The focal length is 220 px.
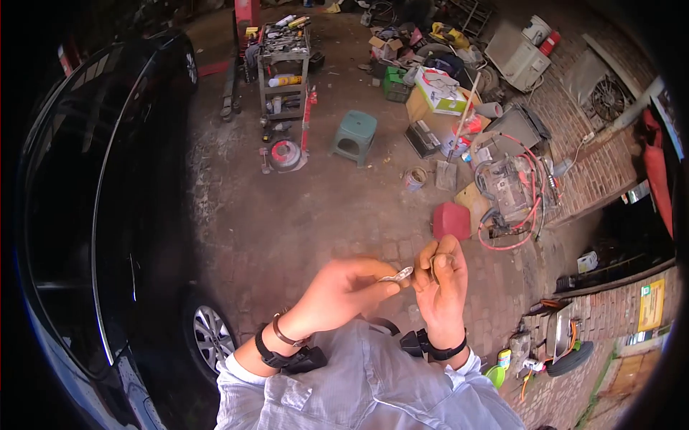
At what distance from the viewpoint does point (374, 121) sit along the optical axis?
1.57 m

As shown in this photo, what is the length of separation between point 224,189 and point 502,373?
2899 millimetres

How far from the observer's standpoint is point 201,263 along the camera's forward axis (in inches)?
51.62

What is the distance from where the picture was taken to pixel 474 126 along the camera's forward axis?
1706mm

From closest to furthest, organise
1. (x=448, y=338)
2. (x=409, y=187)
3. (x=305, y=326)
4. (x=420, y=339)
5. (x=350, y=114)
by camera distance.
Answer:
(x=305, y=326), (x=448, y=338), (x=420, y=339), (x=350, y=114), (x=409, y=187)

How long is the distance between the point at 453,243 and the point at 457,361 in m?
0.22

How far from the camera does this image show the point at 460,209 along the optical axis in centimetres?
161.5

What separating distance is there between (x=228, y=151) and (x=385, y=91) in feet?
5.79

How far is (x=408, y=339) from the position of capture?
31.9cm

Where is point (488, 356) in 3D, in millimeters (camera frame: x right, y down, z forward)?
(1328, 1397, 1544)

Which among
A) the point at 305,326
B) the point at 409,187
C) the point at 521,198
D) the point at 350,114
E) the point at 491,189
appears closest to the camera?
the point at 305,326

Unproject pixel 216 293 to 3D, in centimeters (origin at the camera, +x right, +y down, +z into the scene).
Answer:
(-96.2, 55.1, 126.8)

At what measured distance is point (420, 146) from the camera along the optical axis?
1.95 meters

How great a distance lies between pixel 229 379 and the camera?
0.24 metres

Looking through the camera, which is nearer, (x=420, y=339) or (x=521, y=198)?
(x=420, y=339)

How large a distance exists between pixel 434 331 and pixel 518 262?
95.68 inches

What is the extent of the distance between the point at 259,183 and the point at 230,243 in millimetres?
515

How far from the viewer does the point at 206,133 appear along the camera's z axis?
1.66 meters

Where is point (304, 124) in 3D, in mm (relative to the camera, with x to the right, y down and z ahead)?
(-321, -597, 1343)

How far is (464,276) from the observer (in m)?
0.26

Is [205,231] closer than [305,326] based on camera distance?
No

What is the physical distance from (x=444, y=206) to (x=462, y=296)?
148.5 cm
